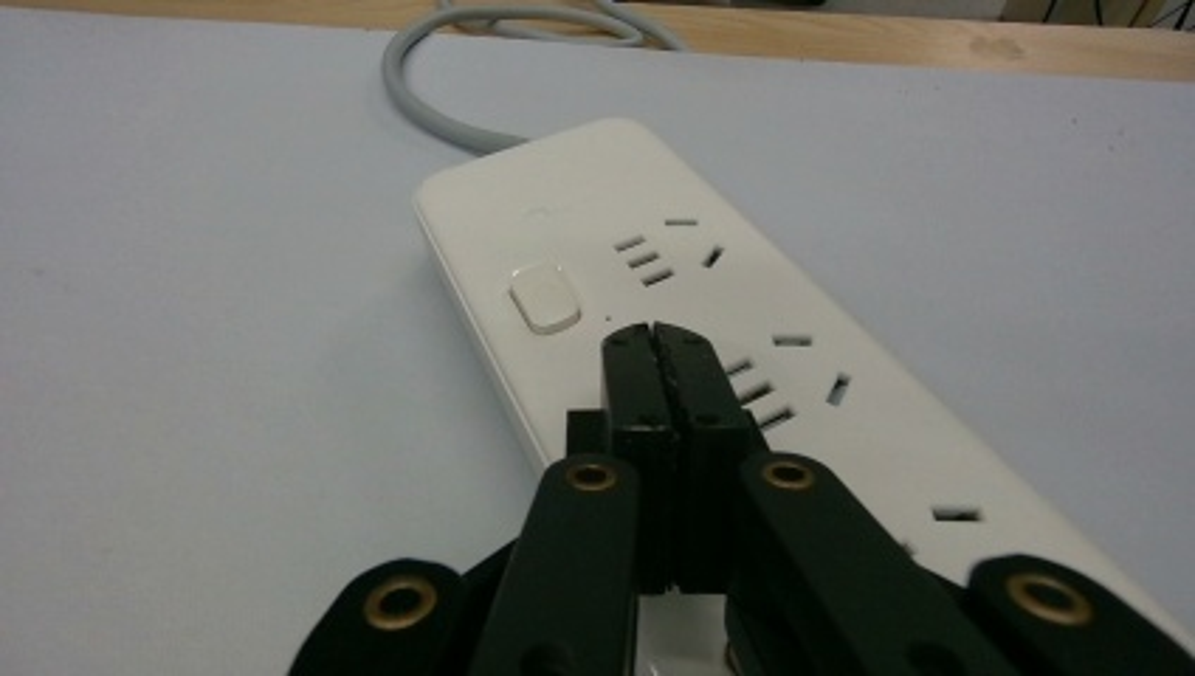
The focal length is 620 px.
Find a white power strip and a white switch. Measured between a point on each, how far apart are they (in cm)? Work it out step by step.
White power strip: at (587, 238), depth ~ 14.4 cm
White switch: at (542, 288), depth ~ 13.3 cm
Gap across the image ~ 1.6 cm
Depth gap = 14.4 - 13.3 = 1.1 cm
Distance = sqrt(gap across the image**2 + depth gap**2) = sqrt(1.6**2 + 1.1**2) = 1.9 cm
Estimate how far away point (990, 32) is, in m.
0.303
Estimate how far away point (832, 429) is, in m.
0.109
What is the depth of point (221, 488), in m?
0.139
